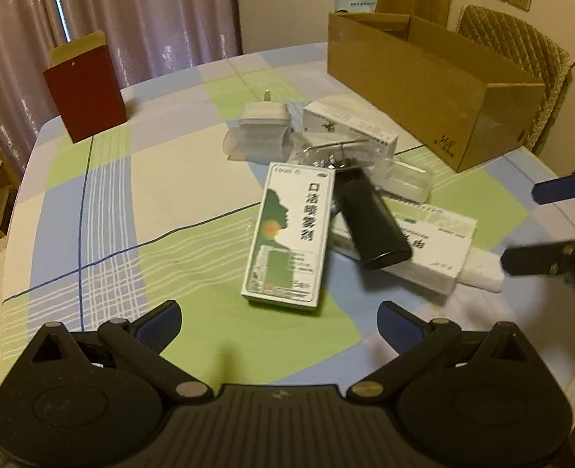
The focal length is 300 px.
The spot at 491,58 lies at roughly 36.5 cm from the camera.
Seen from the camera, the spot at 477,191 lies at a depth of 32.3 cm.
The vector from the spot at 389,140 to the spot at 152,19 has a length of 134.9 cm.
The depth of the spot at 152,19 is 102.0 cm.
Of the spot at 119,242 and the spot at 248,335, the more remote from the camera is the spot at 119,242.
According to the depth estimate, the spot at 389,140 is 32.0 cm from the camera.
